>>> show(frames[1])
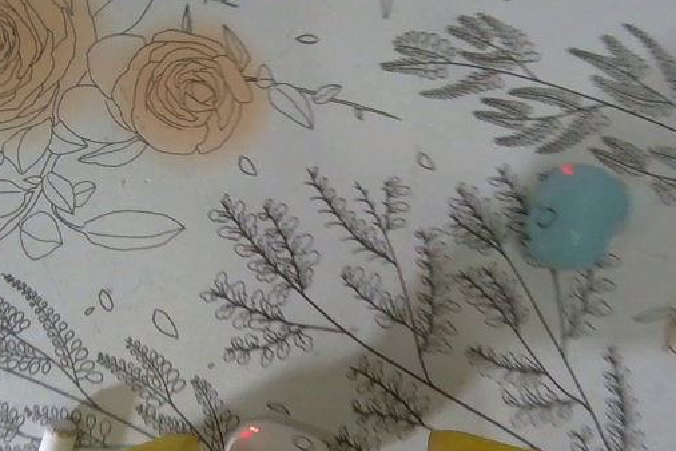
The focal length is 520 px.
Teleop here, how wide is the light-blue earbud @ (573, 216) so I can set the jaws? I'd put it at 0.6 inches.
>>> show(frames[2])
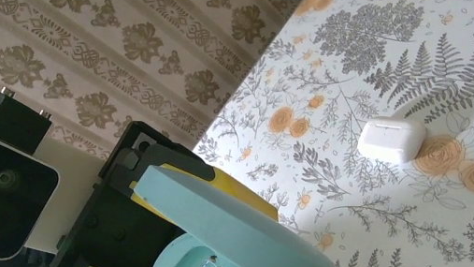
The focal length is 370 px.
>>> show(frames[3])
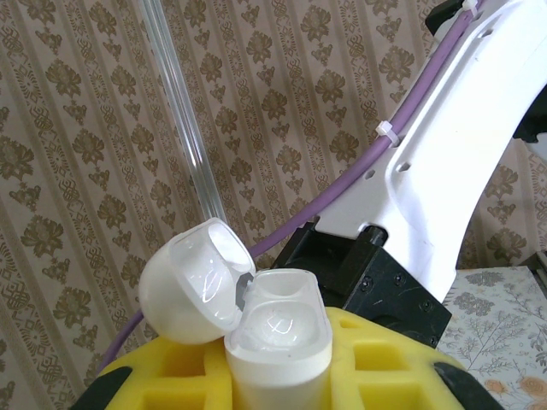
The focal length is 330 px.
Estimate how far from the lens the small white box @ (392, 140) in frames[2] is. Depth: 13.5 inches.
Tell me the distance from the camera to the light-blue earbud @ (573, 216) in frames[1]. Depth: 3.9 inches.
